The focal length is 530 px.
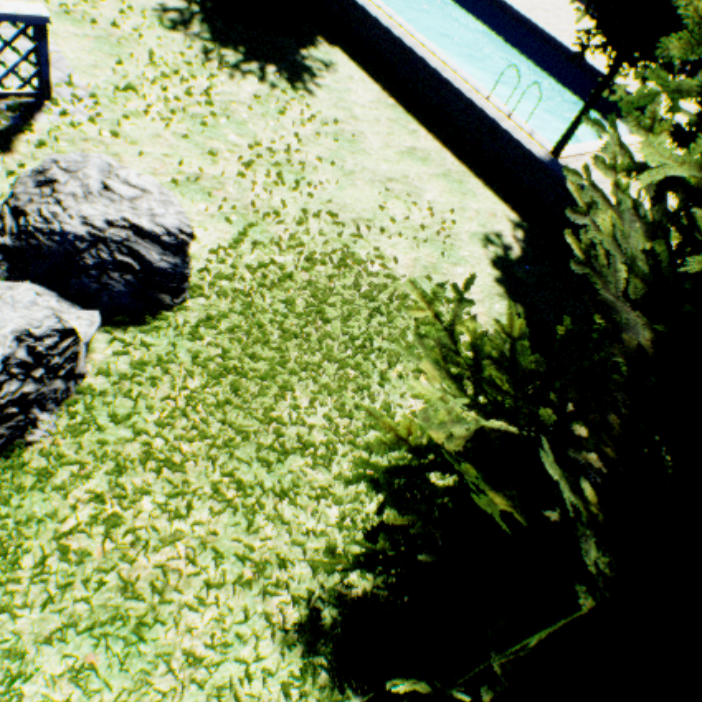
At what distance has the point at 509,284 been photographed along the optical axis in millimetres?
7356

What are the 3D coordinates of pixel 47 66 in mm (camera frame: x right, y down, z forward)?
(-3539, -3325, 6040)

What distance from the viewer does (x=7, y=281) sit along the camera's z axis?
475cm

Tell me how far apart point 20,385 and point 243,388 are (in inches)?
67.0

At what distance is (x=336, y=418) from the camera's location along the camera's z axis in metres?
4.95

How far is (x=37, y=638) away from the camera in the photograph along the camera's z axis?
11.2 ft

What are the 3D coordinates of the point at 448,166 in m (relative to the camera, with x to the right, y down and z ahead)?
(1.69, -3.22, 8.89)

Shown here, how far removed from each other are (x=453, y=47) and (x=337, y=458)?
19.6 m

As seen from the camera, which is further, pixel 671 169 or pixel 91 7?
pixel 91 7

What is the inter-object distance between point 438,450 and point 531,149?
7.23 m

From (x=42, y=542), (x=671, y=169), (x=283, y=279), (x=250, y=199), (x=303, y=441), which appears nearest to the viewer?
(x=671, y=169)

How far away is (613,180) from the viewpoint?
299cm

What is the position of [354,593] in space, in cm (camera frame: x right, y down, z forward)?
(3, 184, 419)

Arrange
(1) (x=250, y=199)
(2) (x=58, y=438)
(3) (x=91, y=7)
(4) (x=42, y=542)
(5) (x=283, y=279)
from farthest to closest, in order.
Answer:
(3) (x=91, y=7) → (1) (x=250, y=199) → (5) (x=283, y=279) → (2) (x=58, y=438) → (4) (x=42, y=542)

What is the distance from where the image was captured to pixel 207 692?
3.54m

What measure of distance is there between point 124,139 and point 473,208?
16.8ft

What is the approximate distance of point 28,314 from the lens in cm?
403

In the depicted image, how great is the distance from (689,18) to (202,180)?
5.35m

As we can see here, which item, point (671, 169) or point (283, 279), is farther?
point (283, 279)

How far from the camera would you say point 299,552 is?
423 centimetres

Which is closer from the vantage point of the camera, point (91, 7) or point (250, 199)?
point (250, 199)

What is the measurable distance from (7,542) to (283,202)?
15.2 ft

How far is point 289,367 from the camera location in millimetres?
5199
